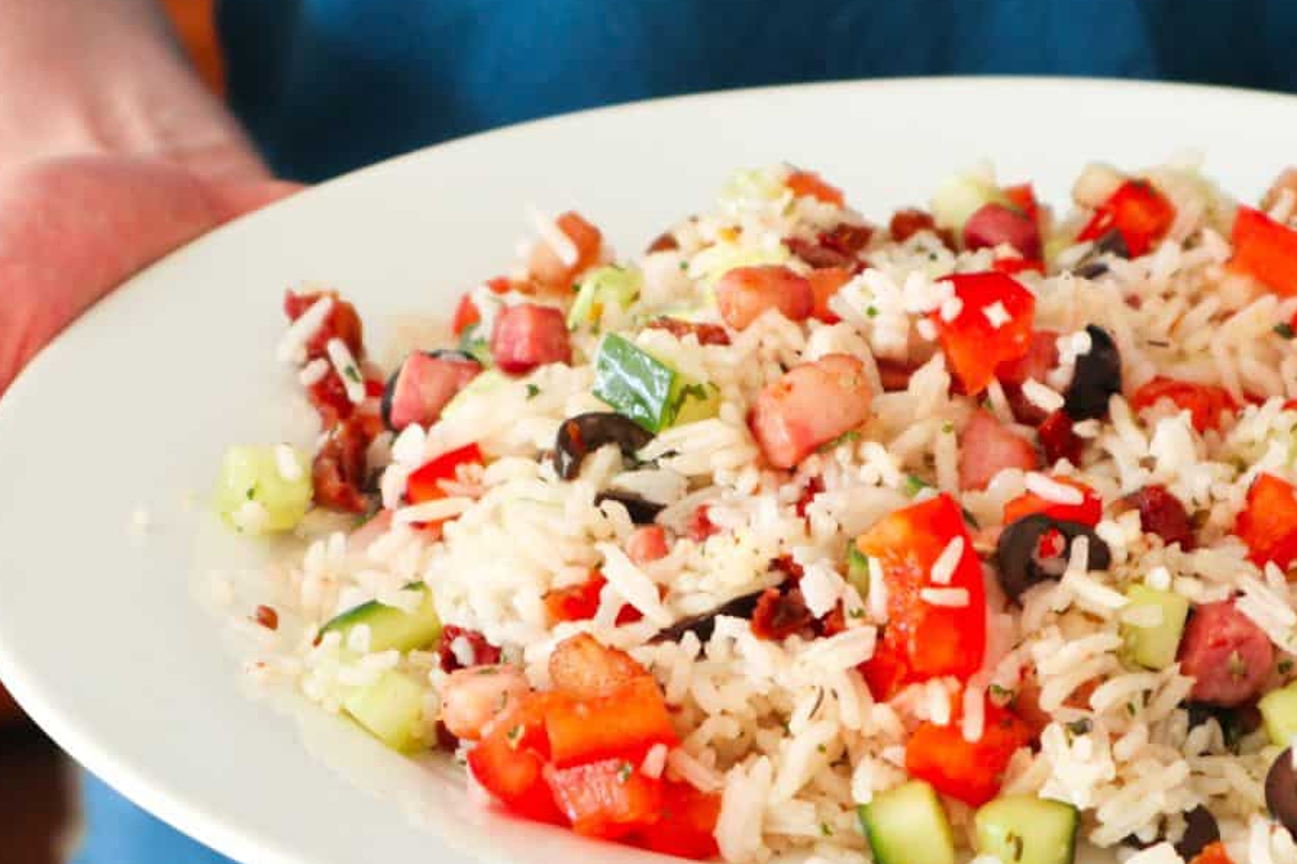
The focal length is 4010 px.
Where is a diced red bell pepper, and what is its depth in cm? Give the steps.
Location: (906, 597)
Endpoints: (925, 676), (929, 496)
Span in the image = √((929 - 925)² + (676 - 496)²) = 180 px
Physical span ≈ 3.0 cm
Distance = focal length · physical span / span in the image = 4010 · 3.0 / 180 = 66.8 cm
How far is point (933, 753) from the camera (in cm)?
65.4
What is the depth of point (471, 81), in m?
0.886
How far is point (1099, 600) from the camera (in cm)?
67.2
